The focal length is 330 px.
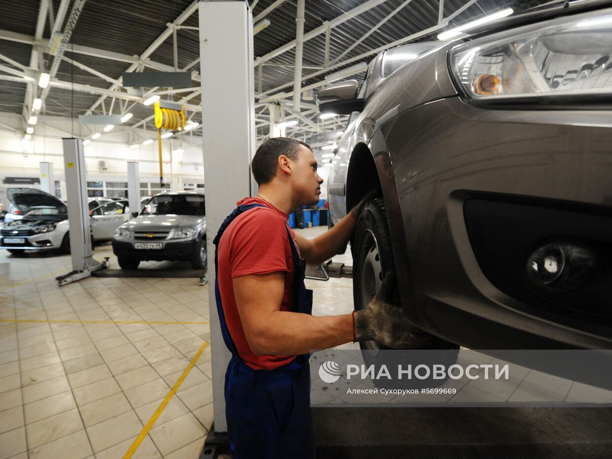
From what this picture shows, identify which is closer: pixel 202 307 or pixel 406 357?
pixel 406 357

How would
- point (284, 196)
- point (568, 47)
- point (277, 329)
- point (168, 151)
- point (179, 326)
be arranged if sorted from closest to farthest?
1. point (568, 47)
2. point (277, 329)
3. point (284, 196)
4. point (179, 326)
5. point (168, 151)

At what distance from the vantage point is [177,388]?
6.98 ft

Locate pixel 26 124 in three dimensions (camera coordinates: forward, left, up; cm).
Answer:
(1411, 1188, 445)

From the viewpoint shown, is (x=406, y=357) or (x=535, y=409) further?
(x=535, y=409)

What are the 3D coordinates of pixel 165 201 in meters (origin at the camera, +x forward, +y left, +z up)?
(5.48, 2.33, 0.47)

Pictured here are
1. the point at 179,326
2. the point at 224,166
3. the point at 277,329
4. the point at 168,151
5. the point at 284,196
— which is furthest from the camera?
the point at 168,151

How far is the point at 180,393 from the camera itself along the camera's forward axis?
2.07 m

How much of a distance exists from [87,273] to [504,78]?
5835 millimetres

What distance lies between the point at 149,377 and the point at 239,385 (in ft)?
4.93

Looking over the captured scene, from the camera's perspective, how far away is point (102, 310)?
3.63 metres

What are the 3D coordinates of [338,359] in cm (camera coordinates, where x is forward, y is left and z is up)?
(239, -23, -95)

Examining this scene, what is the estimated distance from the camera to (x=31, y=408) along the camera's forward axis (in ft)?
6.42

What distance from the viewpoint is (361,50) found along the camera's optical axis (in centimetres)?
717

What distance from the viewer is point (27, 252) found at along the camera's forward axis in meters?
7.28

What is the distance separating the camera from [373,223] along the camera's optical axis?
3.88 feet

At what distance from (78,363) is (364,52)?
294 inches

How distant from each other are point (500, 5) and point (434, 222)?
261 inches

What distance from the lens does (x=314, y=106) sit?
992 cm

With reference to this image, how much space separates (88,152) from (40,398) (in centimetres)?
1776

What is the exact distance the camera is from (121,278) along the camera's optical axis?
16.3ft

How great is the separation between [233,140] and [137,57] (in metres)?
8.15
